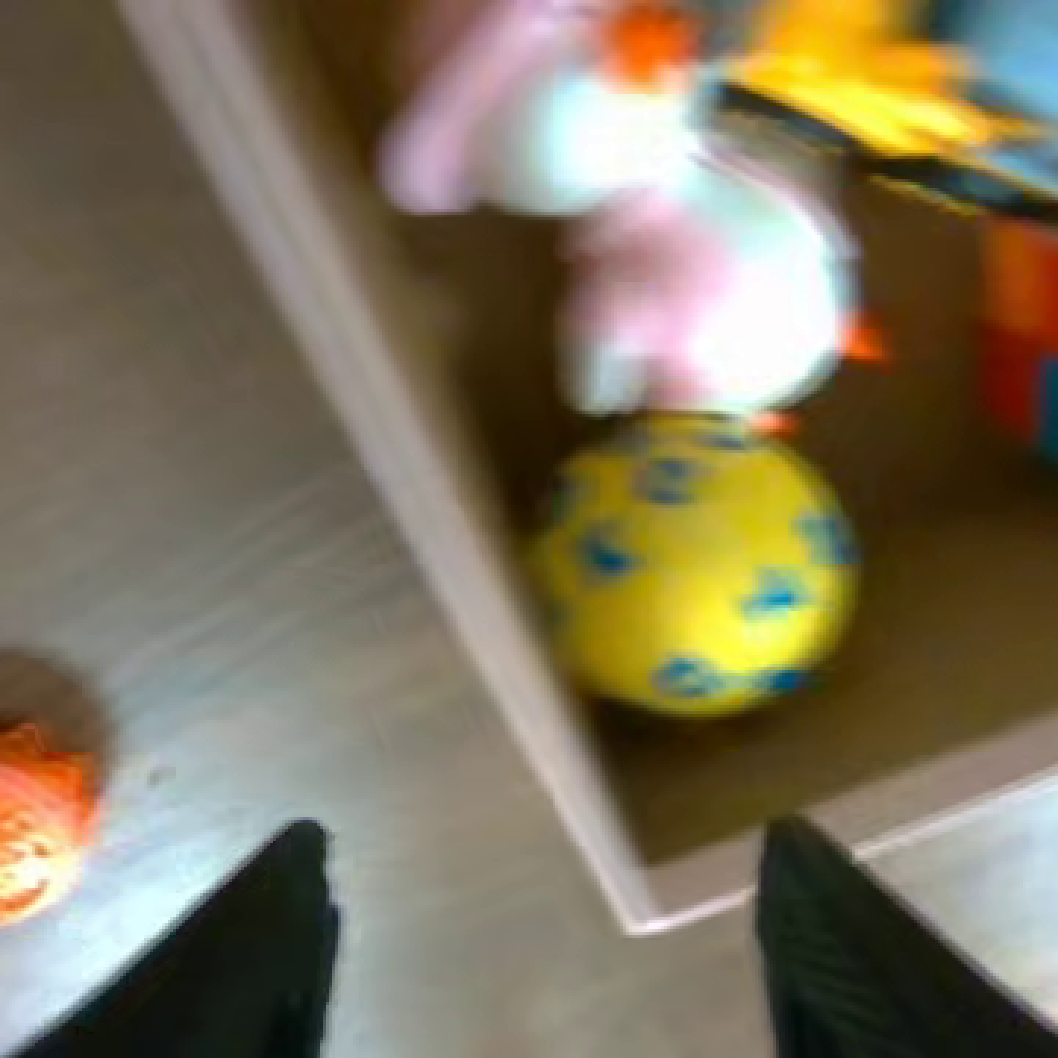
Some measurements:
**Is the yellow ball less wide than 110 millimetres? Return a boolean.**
True

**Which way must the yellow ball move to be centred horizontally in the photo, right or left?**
Left.

